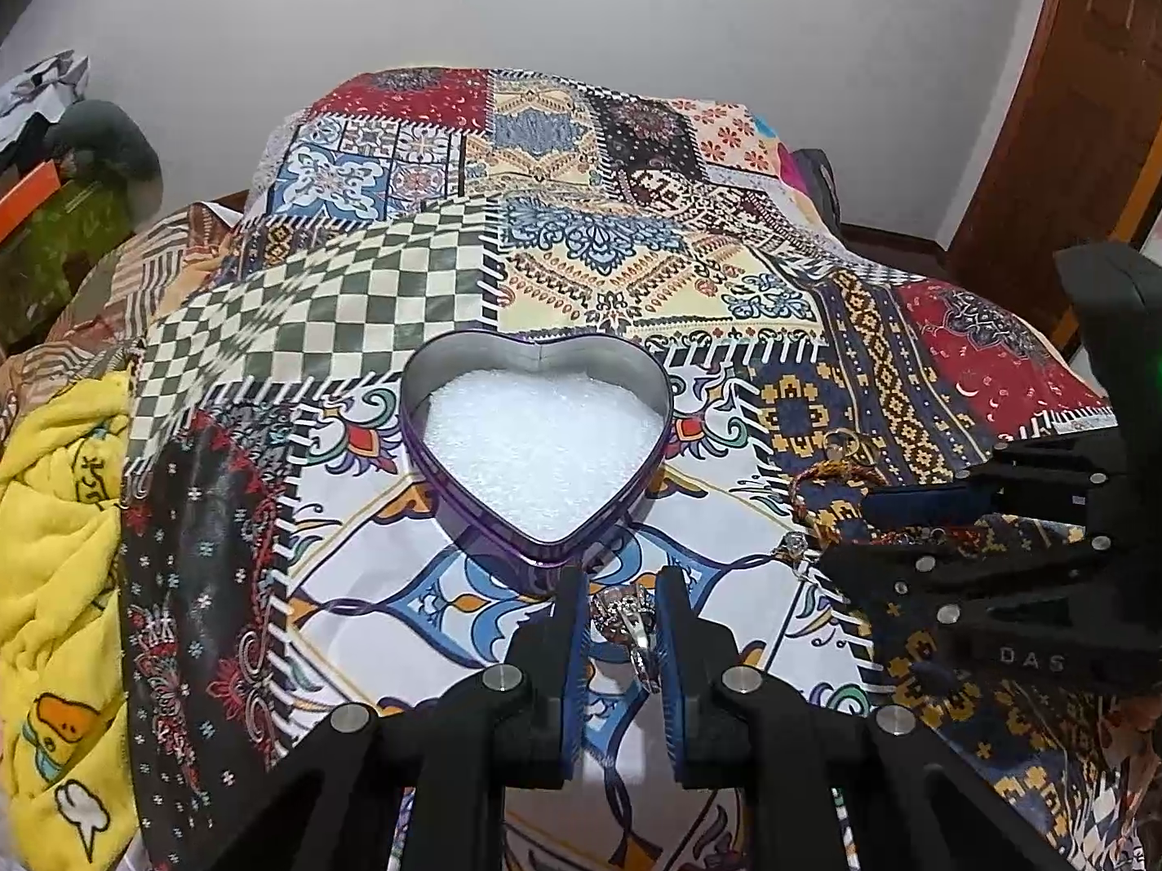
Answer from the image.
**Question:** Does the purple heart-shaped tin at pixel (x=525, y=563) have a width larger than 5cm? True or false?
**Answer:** True

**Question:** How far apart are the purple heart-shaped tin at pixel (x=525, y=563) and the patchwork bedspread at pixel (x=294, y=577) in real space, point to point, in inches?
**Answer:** Around 3.2in

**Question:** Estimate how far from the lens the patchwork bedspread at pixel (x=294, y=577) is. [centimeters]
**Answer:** Around 13.6cm

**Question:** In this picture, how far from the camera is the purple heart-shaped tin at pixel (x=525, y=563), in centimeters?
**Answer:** Around 14.5cm

